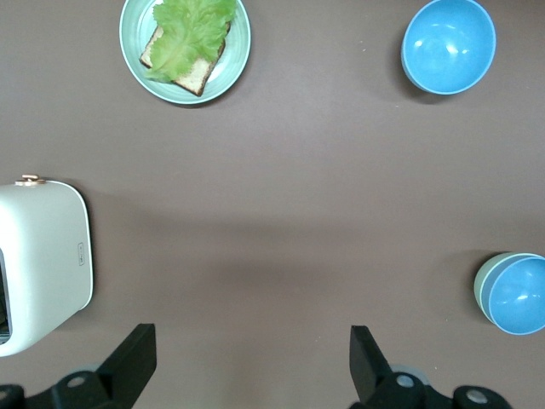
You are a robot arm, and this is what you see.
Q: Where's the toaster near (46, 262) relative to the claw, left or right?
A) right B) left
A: B)
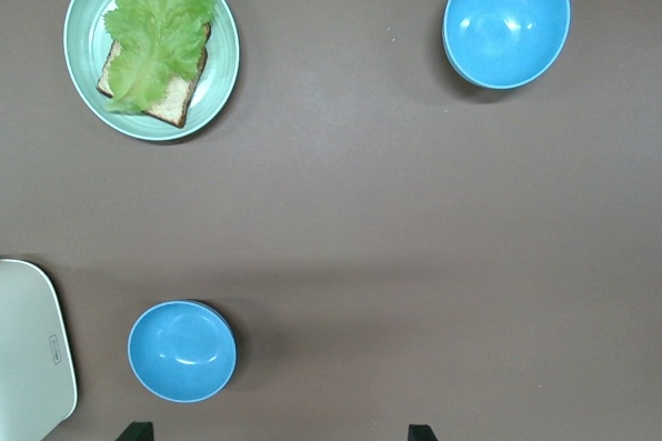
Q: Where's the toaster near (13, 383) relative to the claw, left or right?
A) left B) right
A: A)
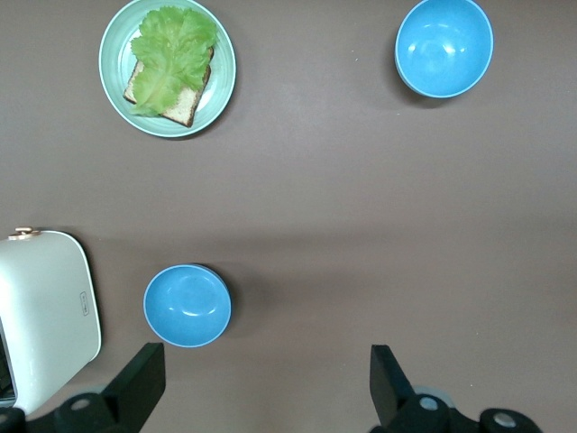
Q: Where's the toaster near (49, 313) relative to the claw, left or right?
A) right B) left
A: B)
